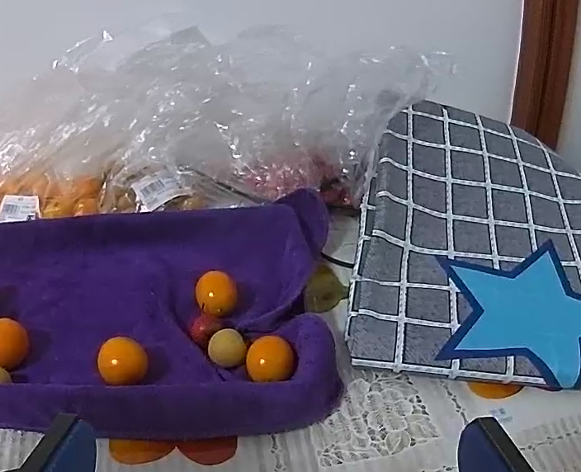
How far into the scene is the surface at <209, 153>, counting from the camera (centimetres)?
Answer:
50.6 centimetres
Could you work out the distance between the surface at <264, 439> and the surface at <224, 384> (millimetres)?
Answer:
46 millimetres
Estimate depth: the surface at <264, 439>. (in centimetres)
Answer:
29.8 centimetres
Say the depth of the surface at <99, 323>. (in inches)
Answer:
14.8 inches
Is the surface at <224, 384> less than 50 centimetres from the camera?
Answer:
yes
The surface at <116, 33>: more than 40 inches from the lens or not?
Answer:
no
